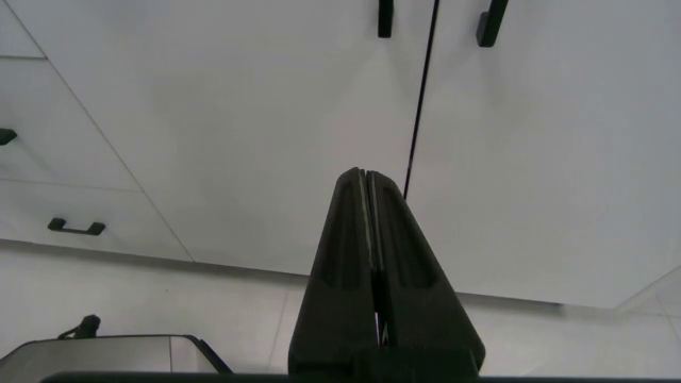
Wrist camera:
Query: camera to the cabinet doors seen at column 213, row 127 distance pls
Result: ~36.4 centimeters
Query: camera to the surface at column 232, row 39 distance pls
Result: ~28.0 centimeters
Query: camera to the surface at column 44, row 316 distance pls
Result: ~71.0 centimeters
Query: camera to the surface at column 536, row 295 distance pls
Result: ~57.1 centimeters
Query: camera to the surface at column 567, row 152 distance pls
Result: ~33.0 centimeters
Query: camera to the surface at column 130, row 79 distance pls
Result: ~32.7 centimeters
